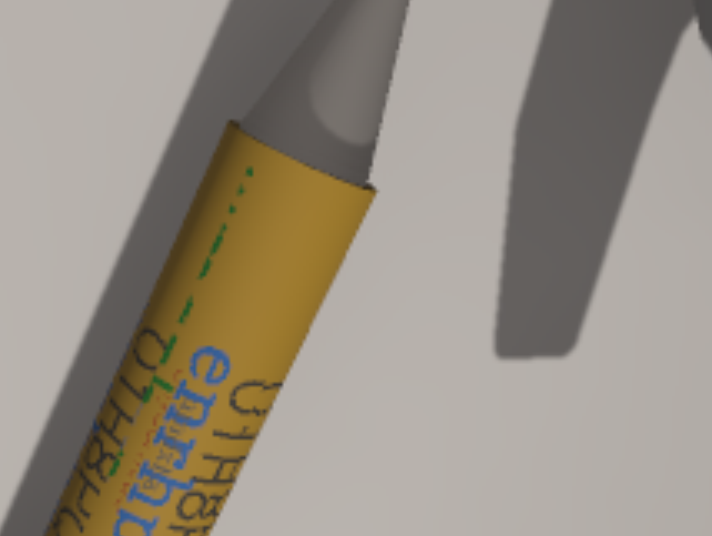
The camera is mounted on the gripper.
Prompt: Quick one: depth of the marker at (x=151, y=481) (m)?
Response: 0.109 m

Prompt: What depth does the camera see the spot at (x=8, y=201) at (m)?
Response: 0.116 m

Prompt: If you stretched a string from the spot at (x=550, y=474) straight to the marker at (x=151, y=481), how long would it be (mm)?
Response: 46 mm

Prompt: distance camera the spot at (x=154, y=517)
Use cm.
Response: 11.0 cm

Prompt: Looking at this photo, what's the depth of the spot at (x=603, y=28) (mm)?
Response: 121 mm

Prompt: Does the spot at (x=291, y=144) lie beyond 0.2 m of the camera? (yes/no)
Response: No

